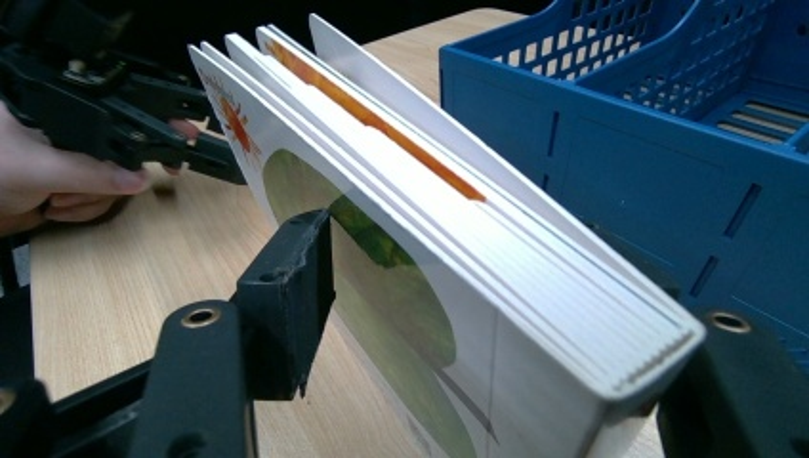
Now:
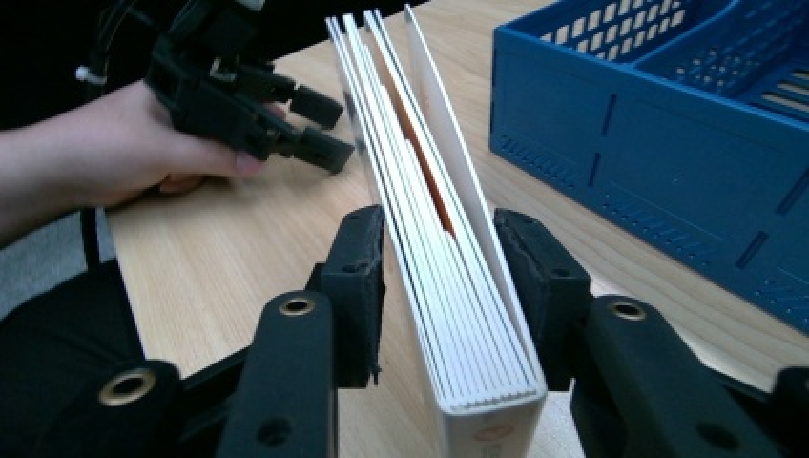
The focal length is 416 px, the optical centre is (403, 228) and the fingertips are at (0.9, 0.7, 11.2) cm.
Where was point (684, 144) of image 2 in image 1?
[627, 163]
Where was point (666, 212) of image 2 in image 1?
[617, 237]
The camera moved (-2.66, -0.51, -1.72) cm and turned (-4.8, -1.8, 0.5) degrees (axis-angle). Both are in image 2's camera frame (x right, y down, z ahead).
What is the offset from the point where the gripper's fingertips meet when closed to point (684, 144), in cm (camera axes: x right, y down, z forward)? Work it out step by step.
In image 1: (627, 163)
Lens distortion: small
Corrected for the turn = (627, 163) rotated by (4.8, 1.8, -0.5) degrees = (647, 123)
Disparity in x = 647 - 684 = -37 px
Pixels from centre = 647 - 403 = 244 px
Depth = (focal length × move right - pixels from centre × move ahead) / disparity = (416 × (-2.66) - 244 × (-1.72)) / (-37) = (-1106.56 - (-419.68)) / (-37) = -686.88 / (-37) = 18.6 cm
Right of the camera = (x - centre x) × depth / focal length = (684 - 403) × 18.6 / 416 = 12.6 cm
Down from the camera = (y - centre y) × depth / focal length = (144 - 228) × 18.6 / 416 = -3.8 cm
Offset = (right, down, depth) - fingertips = (12.6, -3.8, 18.6) - (0.9, 0.7, 11.2) = (11.7, -4.5, 7.4) cm
Is that point where the fingertips would close? no
